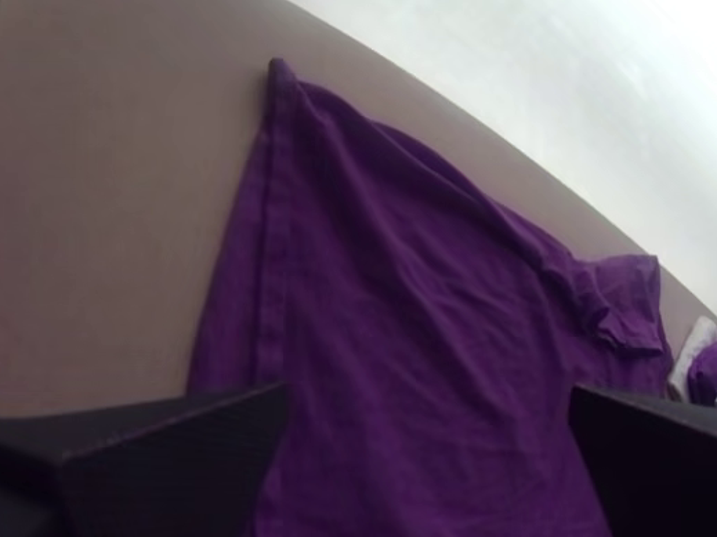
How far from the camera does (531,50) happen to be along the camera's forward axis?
1.753ft

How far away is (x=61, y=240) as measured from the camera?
25.1 cm

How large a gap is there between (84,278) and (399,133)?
11.19 inches

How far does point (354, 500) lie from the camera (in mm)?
285

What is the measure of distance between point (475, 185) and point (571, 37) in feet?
0.88

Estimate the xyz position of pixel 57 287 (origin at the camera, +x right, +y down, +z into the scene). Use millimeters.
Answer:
(-180, 10, 242)

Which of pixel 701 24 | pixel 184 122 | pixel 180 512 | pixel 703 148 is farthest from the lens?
pixel 703 148

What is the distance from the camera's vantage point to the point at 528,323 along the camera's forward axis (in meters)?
0.43

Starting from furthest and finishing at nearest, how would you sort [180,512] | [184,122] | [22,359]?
[184,122], [22,359], [180,512]

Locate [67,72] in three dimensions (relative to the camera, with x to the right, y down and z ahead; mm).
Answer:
(-219, -141, 281)

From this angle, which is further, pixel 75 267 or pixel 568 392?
pixel 568 392

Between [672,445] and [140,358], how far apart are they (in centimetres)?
26.6

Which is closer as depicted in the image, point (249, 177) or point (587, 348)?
point (249, 177)

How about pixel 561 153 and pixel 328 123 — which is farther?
pixel 561 153

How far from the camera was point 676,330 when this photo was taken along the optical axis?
0.61m

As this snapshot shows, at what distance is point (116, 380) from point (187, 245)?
0.318 ft

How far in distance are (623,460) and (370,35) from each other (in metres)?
0.60

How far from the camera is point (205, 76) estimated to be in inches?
13.47

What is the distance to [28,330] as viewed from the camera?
8.85 inches

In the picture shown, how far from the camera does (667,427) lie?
0.204ft

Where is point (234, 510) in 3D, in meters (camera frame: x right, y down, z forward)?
(-0.026, 0.047, 0.084)

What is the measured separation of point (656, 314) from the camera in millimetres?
547

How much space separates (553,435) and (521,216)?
22.6 cm
